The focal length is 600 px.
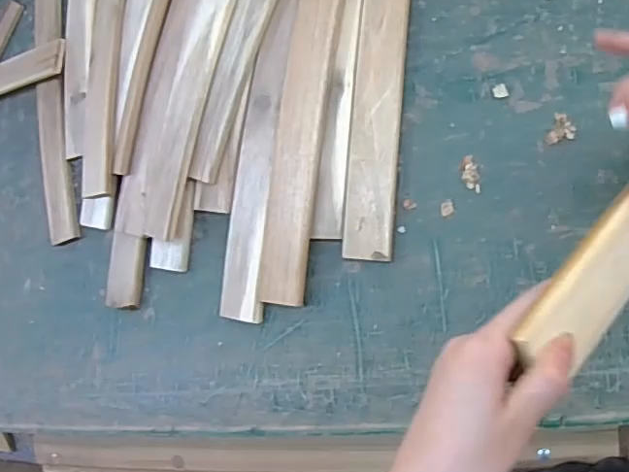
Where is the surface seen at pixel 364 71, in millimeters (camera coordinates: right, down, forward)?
(42, -155, 547)

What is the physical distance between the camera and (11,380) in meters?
0.73

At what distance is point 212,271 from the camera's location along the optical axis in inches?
24.33

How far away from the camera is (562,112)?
486 mm

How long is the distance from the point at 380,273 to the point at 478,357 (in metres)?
0.29

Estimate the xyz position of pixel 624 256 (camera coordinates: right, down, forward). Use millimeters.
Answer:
(160, 7, 281)

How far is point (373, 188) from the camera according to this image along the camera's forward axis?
53.9 centimetres

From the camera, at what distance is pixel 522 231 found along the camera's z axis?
0.50 metres

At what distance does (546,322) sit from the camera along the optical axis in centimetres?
25.7

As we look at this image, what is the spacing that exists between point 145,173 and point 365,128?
0.24 metres

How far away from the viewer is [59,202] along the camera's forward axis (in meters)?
0.70

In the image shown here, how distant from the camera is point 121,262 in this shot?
25.43 inches

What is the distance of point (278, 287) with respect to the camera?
1.844 feet

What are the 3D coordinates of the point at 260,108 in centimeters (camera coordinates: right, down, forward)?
(-5.6, -12.6, 58.3)
